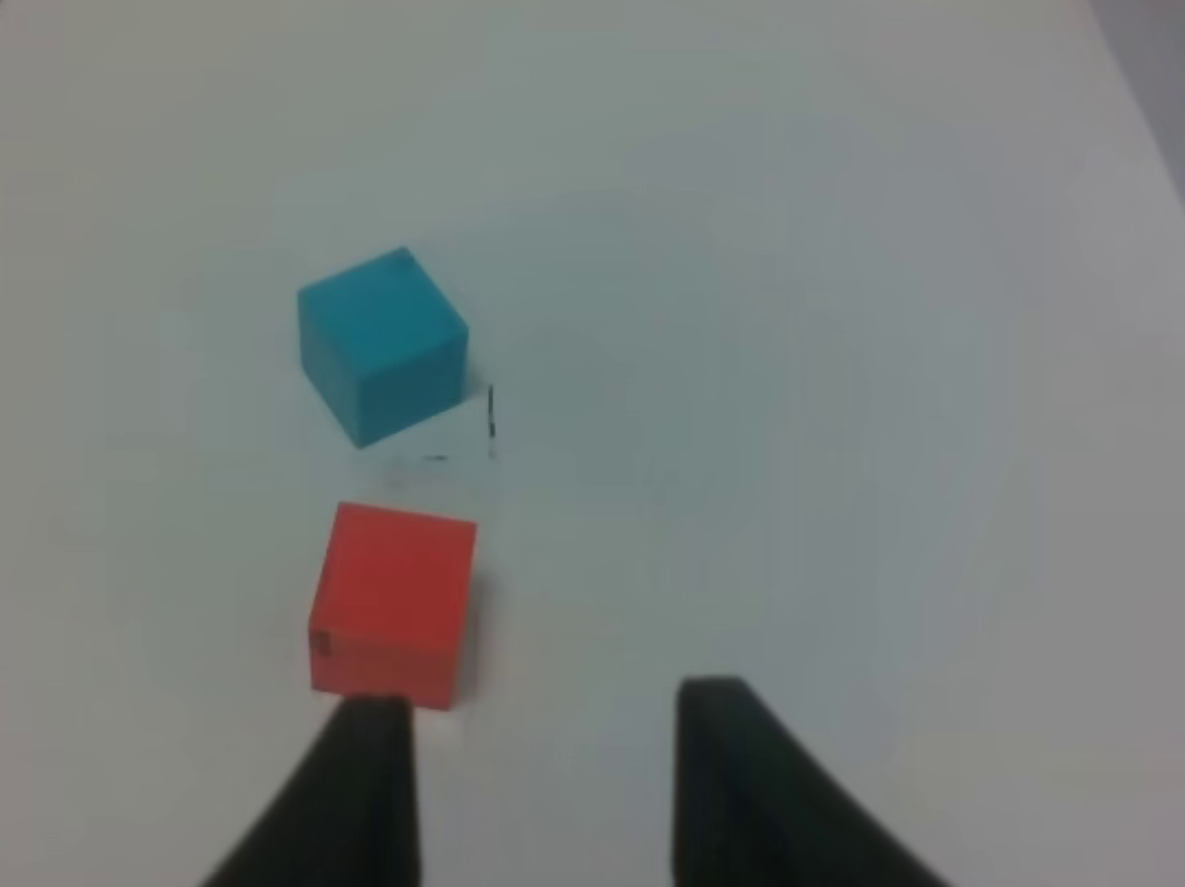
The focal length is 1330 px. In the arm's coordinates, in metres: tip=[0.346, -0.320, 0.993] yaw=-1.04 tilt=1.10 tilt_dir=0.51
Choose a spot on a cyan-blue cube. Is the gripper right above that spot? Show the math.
Cyan-blue cube: at (384, 340)
Where the gripper would land: below the picture
Gap right in the picture ≈ -0.018 m
Gap up in the picture ≈ 0.233 m
Picture right, in the arm's axes = (cos(yaw), sin(yaw)) = (cos(-1.04), sin(-1.04)) = (0.506, -0.862)
Picture up, in the arm's axes = (-sin(yaw), cos(yaw)) = (0.862, 0.506)
Move = gap right · picture right + gap up · picture up = -0.018 · (0.506, -0.862) + 0.233 · (0.862, 0.506) = (0.192, 0.133) m
Target = tip + move = (0.346, -0.320) + (0.192, 0.133) = (0.538, -0.187) m
Length of the move = √(0.192² + 0.133²) = 0.234 m
Lined up (within 0.02 m)? 0.234 ≥ 0.02, so no
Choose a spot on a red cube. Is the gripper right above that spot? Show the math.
Red cube: at (393, 585)
Where the gripper would land: below the picture
Gap right in the picture ≈ -0.012 m
Gap up in the picture ≈ 0.145 m
Picture right, in the arm's axes = (cos(yaw), sin(yaw)) = (cos(-1.04), sin(-1.04)) = (0.506, -0.862)
Picture up, in the arm's axes = (-sin(yaw), cos(yaw)) = (0.862, 0.506)
Move = gap right · picture right + gap up · picture up = -0.012 · (0.506, -0.862) + 0.145 · (0.862, 0.506) = (0.119, 0.084) m
Target = tip + move = (0.346, -0.320) + (0.119, 0.084) = (0.465, -0.236) m
Length of the move = √(0.119² + 0.084²) = 0.146 m
Lined up (within 0.02 m)? 0.146 ≥ 0.02, so no
